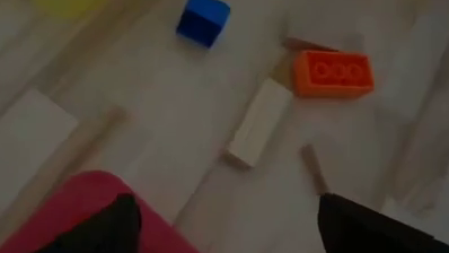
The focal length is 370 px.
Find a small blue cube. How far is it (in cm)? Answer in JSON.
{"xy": [203, 17], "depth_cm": 26.7}
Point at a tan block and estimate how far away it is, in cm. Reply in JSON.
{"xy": [258, 123], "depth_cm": 27.8}
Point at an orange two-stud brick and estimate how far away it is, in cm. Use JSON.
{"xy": [332, 72], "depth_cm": 29.7}
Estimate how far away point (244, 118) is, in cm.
28.0
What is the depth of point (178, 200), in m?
0.259
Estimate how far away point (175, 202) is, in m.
0.258
